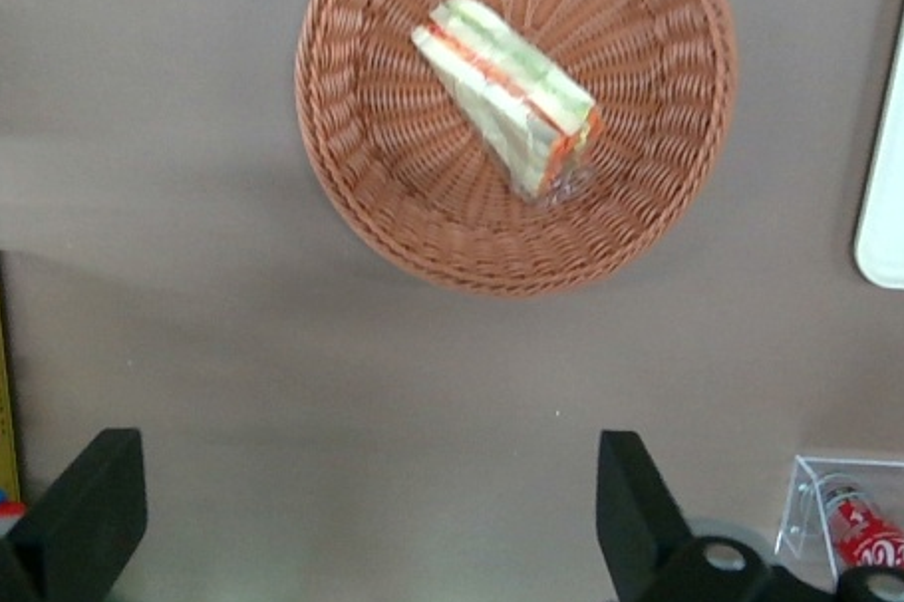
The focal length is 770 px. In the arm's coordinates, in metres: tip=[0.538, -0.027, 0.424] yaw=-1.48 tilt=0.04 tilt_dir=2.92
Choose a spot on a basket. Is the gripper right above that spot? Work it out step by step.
Basket: pixel (392, 171)
Going straight down, the gripper lands at: (421, 151)
Offset right in the image ≈ -0.021 m
Offset up in the image ≈ -0.015 m
Image right, in the arm's axes = (cos(yaw), sin(yaw)) = (cos(-1.48), sin(-1.48)) = (0.091, -0.996)
Image up, in the arm's axes = (-sin(yaw), cos(yaw)) = (0.996, 0.091)
Move = offset right · image right + offset up · image up = -0.021 · (0.091, -0.996) + (-0.015) · (0.996, 0.091) = (-0.017, 0.020) m
New position = tip + move = (0.538, -0.027) + (-0.017, 0.020) = (0.521, -0.007) m
Length of the move = √((-0.017)² + 0.020²) = 0.026 m
Lined up (within 0.02 m)? 0.026 ≥ 0.02, so no
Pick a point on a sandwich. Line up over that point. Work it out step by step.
Sandwich: pixel (509, 96)
Going straight down, the gripper lands at: (421, 151)
Offset right in the image ≈ 0.056 m
Offset up in the image ≈ 0.046 m
Image right, in the arm's axes = (cos(yaw), sin(yaw)) = (cos(-1.48), sin(-1.48)) = (0.091, -0.996)
Image up, in the arm's axes = (-sin(yaw), cos(yaw)) = (0.996, 0.091)
Move = offset right · image right + offset up · image up = 0.056 · (0.091, -0.996) + 0.046 · (0.996, 0.091) = (0.051, -0.052) m
New position = tip + move = (0.538, -0.027) + (0.051, -0.052) = (0.589, -0.079) m
Length of the move = √(0.051² + (-0.052)²) = 0.073 m
Lined up before moving (within 0.02 m)? 0.073 ≥ 0.02, so no
